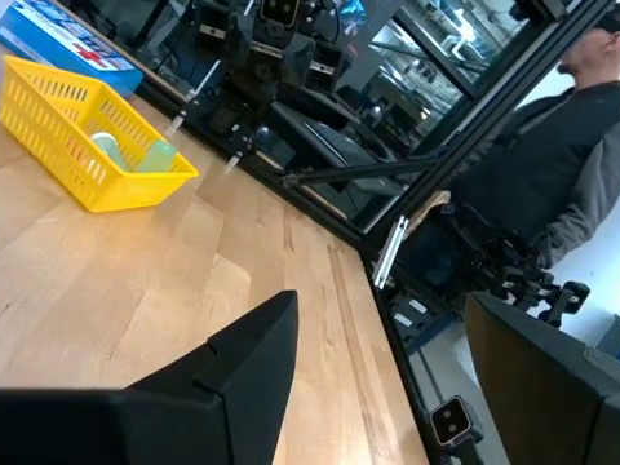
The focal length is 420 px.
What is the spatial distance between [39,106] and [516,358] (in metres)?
0.450

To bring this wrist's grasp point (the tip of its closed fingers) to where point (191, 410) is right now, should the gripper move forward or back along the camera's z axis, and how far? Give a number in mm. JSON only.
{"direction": "back", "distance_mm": 59}

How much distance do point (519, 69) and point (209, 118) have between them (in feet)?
1.838

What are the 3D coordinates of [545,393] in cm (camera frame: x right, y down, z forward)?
(4.1, 2.8, 6.9)

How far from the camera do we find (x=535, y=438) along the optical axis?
7.1cm

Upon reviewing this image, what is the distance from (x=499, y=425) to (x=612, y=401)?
0.039 m

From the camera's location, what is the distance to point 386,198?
0.868 m

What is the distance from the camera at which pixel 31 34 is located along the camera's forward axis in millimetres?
538

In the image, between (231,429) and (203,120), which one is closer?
(231,429)

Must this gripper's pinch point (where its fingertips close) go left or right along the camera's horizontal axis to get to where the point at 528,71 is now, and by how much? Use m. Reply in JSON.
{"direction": "right", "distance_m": 0.380}

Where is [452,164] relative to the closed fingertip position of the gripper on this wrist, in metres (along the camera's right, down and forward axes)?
(0.252, -0.149, 0.666)

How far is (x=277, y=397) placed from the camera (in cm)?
8.5

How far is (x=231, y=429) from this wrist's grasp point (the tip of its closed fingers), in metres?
0.056

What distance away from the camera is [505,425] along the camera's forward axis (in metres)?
0.084

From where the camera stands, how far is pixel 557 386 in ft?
0.214

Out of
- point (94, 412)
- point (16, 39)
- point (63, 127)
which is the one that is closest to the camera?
point (94, 412)

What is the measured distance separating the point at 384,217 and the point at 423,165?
0.126 meters

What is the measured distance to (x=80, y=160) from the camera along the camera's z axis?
1.295 ft

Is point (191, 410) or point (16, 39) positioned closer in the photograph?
point (191, 410)

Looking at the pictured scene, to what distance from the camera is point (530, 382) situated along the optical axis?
7.3cm

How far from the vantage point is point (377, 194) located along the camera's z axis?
0.872 m

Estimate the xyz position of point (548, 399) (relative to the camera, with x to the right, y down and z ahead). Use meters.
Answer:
(0.041, 0.029, 0.068)

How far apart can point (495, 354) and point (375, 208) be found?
799mm

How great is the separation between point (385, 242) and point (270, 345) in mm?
774

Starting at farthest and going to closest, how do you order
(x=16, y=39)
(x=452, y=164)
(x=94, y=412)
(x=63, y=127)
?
(x=452, y=164) → (x=16, y=39) → (x=63, y=127) → (x=94, y=412)

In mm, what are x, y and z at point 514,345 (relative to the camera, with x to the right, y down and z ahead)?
(40, 22, 78)

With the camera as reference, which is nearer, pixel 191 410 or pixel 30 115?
pixel 191 410
